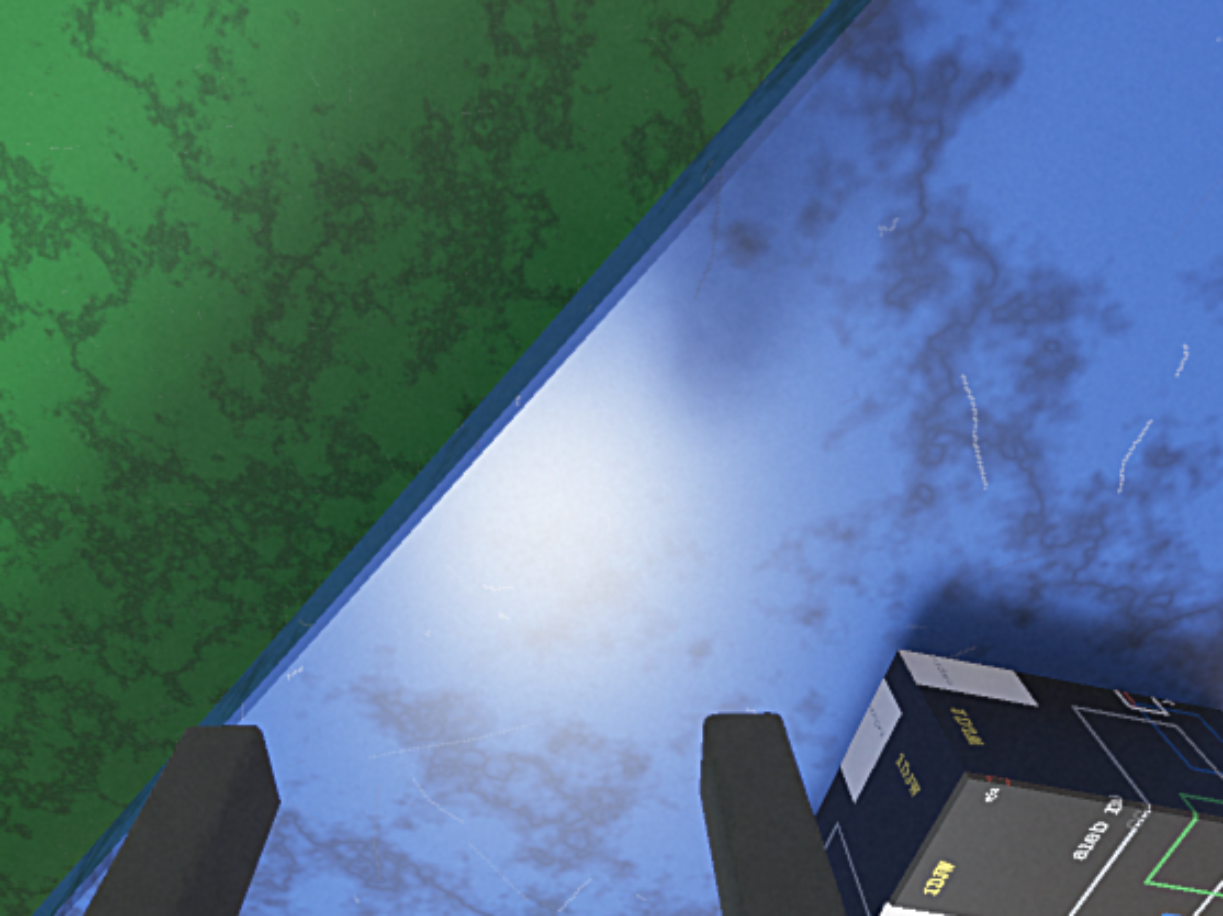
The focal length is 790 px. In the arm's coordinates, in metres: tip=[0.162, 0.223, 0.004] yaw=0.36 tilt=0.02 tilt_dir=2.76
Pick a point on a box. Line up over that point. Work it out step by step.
Box: pixel (1046, 811)
Going straight down, the gripper lands at: (516, 528)
Gap right in the picture ≈ 0.101 m
Gap up in the picture ≈ -0.042 m
Picture right, in the arm's axes = (cos(yaw), sin(yaw)) = (cos(0.36), sin(0.36)) = (0.936, 0.352)
Picture up, in the arm's axes = (-sin(yaw), cos(yaw)) = (-0.352, 0.936)
Move = gap right · picture right + gap up · picture up = 0.101 · (0.936, 0.352) + (-0.042) · (-0.352, 0.936) = (0.109, -0.004) m
Target = tip + move = (0.162, 0.223) + (0.109, -0.004) = (0.271, 0.219) m
Length of the move = √(0.109² + (-0.004)²) = 0.109 m
Lined up before moving (within 0.02 m)? 0.109 ≥ 0.02, so no
